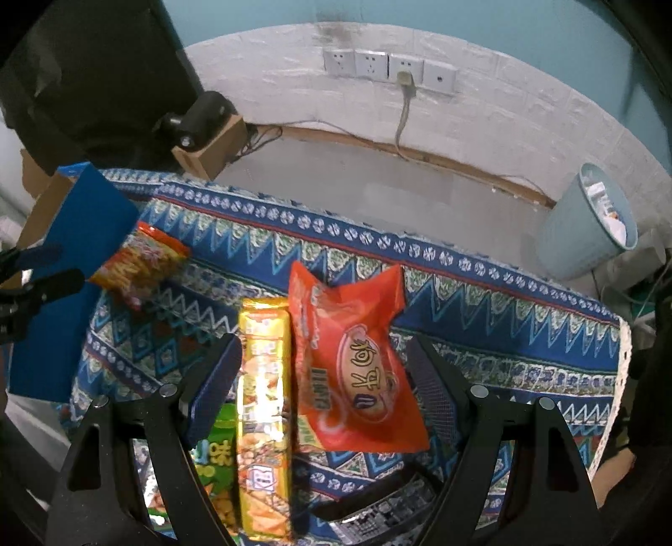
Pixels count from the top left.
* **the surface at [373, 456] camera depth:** 0.17m
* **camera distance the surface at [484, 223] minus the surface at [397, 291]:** 0.44m
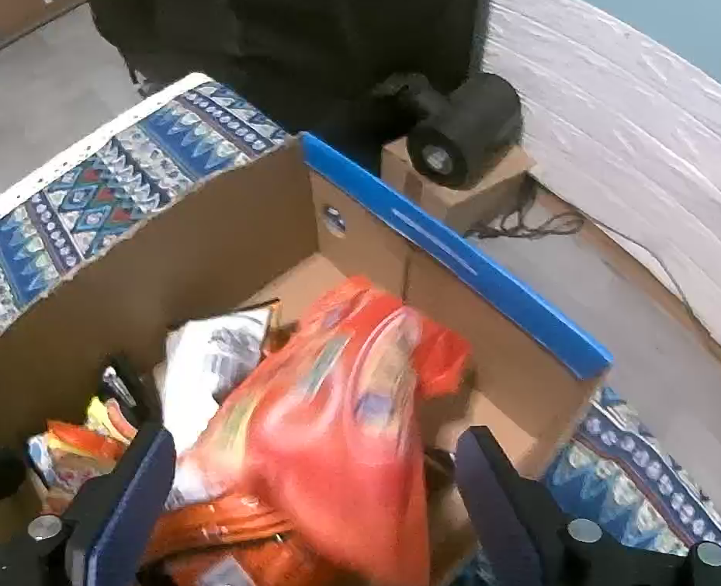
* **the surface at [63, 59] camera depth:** 1.38m
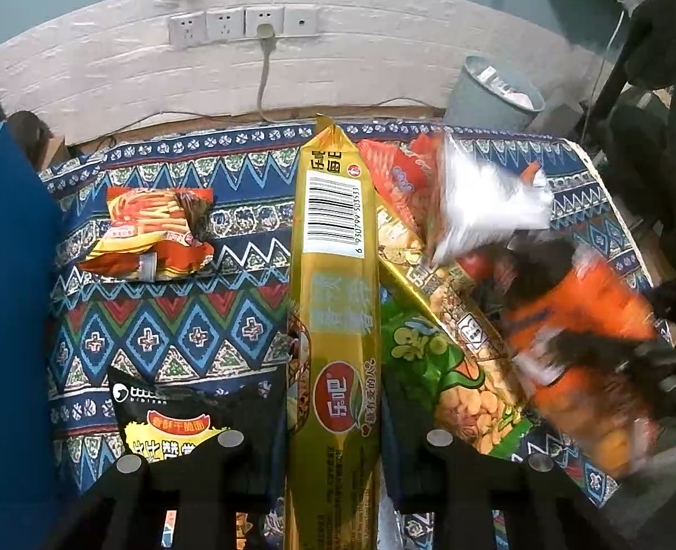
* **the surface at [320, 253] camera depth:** 0.11m
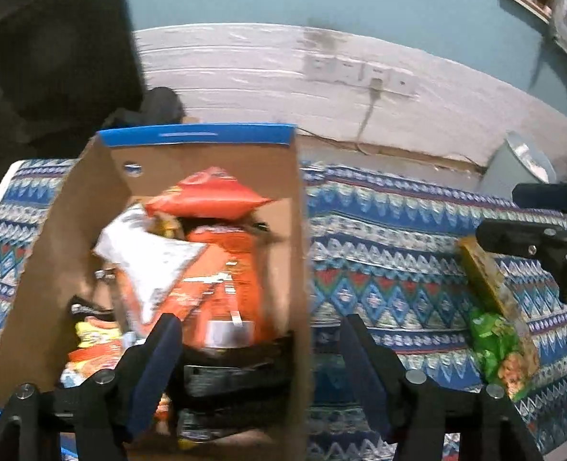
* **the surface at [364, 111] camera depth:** 0.87m
